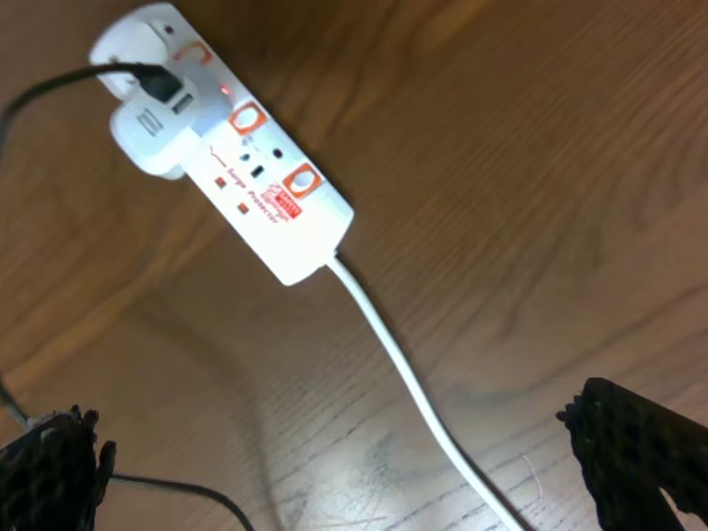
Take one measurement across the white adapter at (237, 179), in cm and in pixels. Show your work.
True span ≈ 20.5 cm
Opposite edges: (106, 31), (317, 268)
Apparent span = √((317 − 106)² + (268 − 31)²) = 317 px
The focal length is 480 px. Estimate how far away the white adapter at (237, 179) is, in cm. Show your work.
Depth = focal length × true span / apparent span = 480 × 20.5 / 317 = 31.0 cm
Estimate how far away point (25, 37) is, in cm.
34.3
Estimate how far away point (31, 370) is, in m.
0.347
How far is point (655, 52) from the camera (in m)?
0.308
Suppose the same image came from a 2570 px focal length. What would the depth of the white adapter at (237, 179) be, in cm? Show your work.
Depth = focal length × true span / apparent span = 2570 × 20.5 / 317 = 166.2 cm
